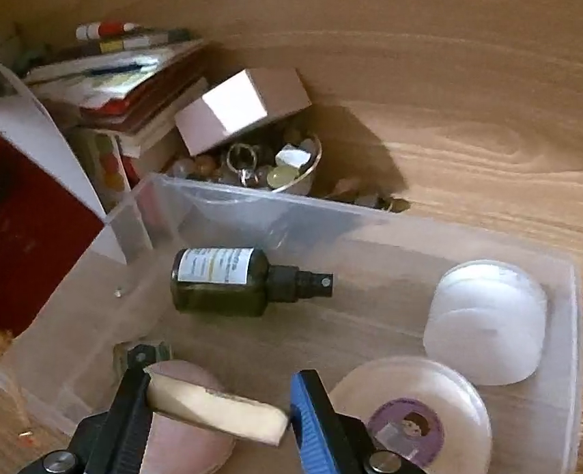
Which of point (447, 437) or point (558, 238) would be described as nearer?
point (447, 437)

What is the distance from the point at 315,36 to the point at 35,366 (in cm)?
28.0

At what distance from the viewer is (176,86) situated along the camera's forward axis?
28.7cm

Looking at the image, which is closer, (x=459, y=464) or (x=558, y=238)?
(x=459, y=464)

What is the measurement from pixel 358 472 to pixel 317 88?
0.284 metres

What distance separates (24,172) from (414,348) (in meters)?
0.219

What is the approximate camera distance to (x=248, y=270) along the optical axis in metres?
0.235

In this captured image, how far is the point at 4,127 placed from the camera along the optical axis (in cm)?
27.4

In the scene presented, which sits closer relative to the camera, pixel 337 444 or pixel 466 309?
pixel 337 444

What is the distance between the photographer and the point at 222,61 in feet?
1.044

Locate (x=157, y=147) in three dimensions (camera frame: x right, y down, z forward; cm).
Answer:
(-9.4, -6.5, 28.7)

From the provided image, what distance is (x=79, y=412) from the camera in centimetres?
21.7

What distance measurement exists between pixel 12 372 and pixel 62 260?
0.070m

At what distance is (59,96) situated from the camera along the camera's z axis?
0.244 metres

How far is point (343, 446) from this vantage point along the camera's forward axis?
8.1 cm

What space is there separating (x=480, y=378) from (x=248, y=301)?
0.448 feet

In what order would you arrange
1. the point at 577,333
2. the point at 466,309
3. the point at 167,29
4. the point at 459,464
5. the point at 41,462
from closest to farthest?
1. the point at 41,462
2. the point at 459,464
3. the point at 577,333
4. the point at 466,309
5. the point at 167,29

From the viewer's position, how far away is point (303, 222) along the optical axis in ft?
0.765

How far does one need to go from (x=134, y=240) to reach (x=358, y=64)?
0.644 ft

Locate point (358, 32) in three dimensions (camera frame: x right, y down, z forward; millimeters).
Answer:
(50, -141, 266)

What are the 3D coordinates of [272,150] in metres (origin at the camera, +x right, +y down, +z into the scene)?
(-0.012, -0.061, 0.293)

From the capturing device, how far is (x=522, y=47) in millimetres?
225

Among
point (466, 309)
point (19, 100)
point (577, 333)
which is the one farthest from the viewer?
point (19, 100)
